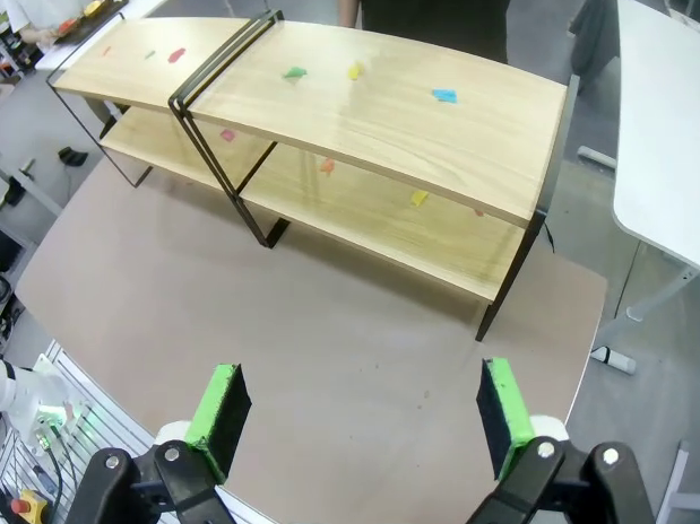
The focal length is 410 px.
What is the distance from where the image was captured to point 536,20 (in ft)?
7.650

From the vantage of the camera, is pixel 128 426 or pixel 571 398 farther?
pixel 128 426

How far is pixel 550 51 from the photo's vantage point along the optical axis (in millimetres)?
2161

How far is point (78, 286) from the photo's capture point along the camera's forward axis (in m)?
0.764

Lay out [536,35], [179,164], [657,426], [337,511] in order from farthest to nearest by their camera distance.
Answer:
[536,35]
[657,426]
[179,164]
[337,511]

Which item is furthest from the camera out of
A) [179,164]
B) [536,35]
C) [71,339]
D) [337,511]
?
[536,35]

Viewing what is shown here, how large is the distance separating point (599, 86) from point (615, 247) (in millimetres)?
1162

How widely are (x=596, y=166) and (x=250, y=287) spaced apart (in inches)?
73.59

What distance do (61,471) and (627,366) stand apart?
190.9cm

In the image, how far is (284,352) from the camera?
64.3 cm

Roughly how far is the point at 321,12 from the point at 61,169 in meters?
2.110

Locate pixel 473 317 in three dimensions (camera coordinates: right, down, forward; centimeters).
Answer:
(19.7, 8.9, 62.6)

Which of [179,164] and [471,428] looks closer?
[471,428]

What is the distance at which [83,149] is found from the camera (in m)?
2.348

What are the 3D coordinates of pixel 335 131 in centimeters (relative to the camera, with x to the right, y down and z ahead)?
(-1.4, -12.6, 37.9)

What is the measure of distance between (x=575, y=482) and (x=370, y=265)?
24.31 inches

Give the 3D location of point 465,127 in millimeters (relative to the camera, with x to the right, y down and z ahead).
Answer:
(109, -128, 362)

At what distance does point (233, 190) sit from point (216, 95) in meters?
0.168

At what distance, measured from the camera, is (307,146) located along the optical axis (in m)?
0.384

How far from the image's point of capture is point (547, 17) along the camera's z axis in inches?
92.13

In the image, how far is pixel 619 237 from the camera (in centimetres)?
159.0

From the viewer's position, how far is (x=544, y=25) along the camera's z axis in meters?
2.300
